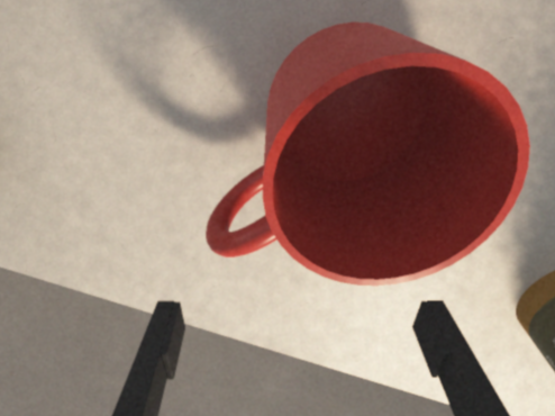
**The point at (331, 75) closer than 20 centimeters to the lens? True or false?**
True.

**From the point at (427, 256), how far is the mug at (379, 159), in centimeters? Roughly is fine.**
Around 7 centimeters.

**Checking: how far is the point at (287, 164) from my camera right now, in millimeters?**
Around 168 millimeters.

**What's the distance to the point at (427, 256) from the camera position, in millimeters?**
Around 126 millimeters.

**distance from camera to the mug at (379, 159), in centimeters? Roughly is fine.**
Around 18 centimeters.

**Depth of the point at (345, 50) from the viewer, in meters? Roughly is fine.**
Around 0.10 meters.

